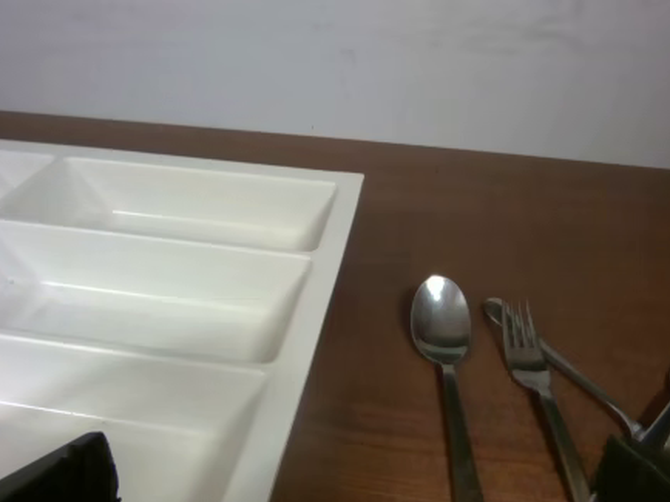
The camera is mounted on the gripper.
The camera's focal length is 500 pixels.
(1) Horizontally in the image, which side of the gripper is the utensil at pixel (440, 311) on?
Solution: Right.
(2) Is the gripper's fingertip position short of the utensil at pixel (440, 311) after moving 100 mm forward? Answer yes or no.
Solution: Yes.
